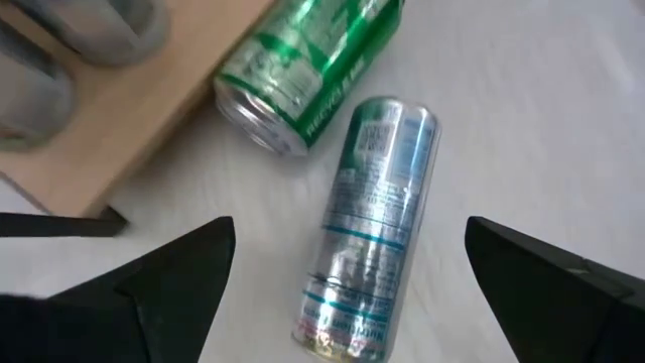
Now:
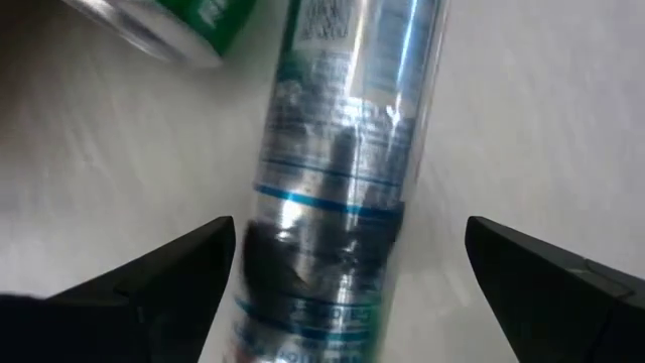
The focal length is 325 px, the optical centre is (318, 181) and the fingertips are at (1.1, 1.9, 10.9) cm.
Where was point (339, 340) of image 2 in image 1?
[371, 318]
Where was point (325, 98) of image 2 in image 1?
[370, 180]
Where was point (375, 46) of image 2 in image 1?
[398, 156]
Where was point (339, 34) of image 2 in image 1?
[380, 148]
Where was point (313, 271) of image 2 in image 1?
[358, 278]
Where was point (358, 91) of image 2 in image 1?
[388, 178]
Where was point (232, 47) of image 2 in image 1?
[312, 146]
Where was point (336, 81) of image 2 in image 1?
[377, 172]
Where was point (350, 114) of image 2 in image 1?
[384, 190]
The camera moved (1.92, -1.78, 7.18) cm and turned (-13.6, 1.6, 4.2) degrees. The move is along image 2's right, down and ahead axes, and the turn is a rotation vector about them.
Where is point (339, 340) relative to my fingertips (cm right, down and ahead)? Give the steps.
Same point in image 1: (371, 318)
Lens distortion: small
With the camera's turn undone = (371, 318) rotated by (13.6, -1.6, -4.2) degrees = (365, 230)
Disparity in y = 230 - 340 = -110 px
Pixels from centre = 230 - 181 = 49 px
Depth = (focal length * move down - pixels from centre * move ahead) / disparity = (325 * (-1.78) - 49 * 7.18) / (-110) = (-578.5 - 351.82) / (-110) = -930.32 / (-110) = 8.5 cm
Right of the camera = (x - centre x) * depth / focal length = (339 - 318) * 8.5 / 325 = 0.5 cm
Down from the camera = (y - centre y) * depth / focal length = (340 - 181) * 8.5 / 325 = 4.2 cm
From the fingertips = (right, down, depth) - fingertips = (0.5, 4.2, 8.5) - (1.1, 1.9, 10.9) = (-0.6, 2.3, -2.4) cm
If I closed now, would that point be between the fingertips? maybe
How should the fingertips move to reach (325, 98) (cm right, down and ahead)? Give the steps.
Same point in image 1: (370, 180)
Lens distortion: small
With the camera's turn undone = (370, 180) rotated by (13.6, -1.6, -4.2) degrees = (359, 98)
Disparity in x = 359 - 325 = 34 px
Pixels from centre = 359 - 318 = 41 px
Depth = (focal length * move right - pixels from centre * move ahead) / disparity = (325 * 1.92 - 41 * 7.18) / 34 = (624 - 294.38) / 34 = 329.62 / 34 = 9.7 cm
Right of the camera = (x - centre x) * depth / focal length = (325 - 318) * 9.7 / 325 = 0.2 cm
Down from the camera = (y - centre y) * depth / focal length = (98 - 181) * 9.7 / 325 = -2.5 cm
From the fingertips = (right, down, depth) - fingertips = (0.2, -2.5, 9.7) - (1.1, 1.9, 10.9) = (-0.9, -4.4, -1.2) cm
If I closed now, would that point be between the fingertips? no
